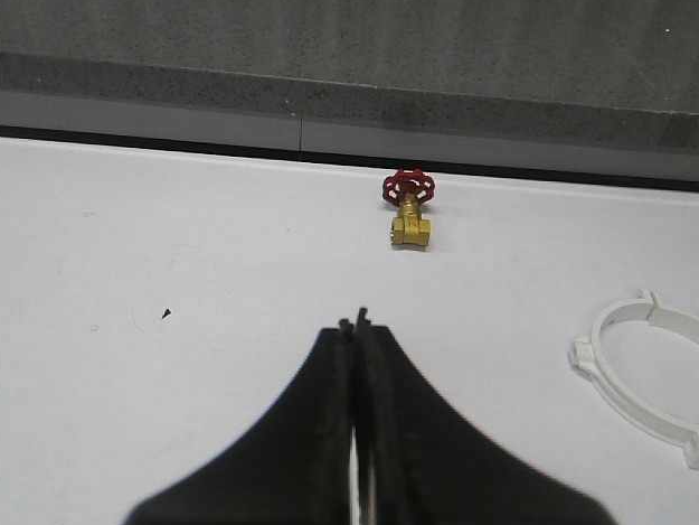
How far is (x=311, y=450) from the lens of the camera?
0.244 feet

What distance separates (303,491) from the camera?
6.3cm

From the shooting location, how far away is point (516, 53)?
21.06 inches

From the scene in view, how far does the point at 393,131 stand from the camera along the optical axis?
1.897 ft

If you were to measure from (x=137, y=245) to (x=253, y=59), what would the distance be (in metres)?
0.214

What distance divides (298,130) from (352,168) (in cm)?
7.2

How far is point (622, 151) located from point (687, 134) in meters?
0.061

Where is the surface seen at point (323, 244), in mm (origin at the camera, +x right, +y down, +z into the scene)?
(-24, -17, 506)

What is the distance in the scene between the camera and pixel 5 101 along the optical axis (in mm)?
567

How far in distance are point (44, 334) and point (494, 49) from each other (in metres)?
0.467

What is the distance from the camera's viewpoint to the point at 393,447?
7.6cm

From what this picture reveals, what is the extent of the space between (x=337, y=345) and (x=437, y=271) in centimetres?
38.3

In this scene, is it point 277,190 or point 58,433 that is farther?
point 277,190

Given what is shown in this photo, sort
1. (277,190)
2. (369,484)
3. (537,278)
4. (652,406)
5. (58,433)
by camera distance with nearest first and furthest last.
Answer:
(369,484)
(58,433)
(652,406)
(537,278)
(277,190)

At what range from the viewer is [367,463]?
99 mm

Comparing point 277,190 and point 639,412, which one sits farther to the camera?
point 277,190

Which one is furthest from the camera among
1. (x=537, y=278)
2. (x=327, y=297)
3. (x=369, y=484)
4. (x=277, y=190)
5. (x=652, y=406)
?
(x=277, y=190)

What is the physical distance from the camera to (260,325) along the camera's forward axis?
43.1cm

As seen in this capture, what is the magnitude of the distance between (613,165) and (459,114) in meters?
0.185

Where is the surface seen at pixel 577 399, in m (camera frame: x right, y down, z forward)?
(0.165, 0.098, 0.404)

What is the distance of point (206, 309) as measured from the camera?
1.439 ft

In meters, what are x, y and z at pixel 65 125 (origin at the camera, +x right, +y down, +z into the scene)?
(-0.305, -0.147, 0.589)

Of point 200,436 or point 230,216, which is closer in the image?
point 200,436
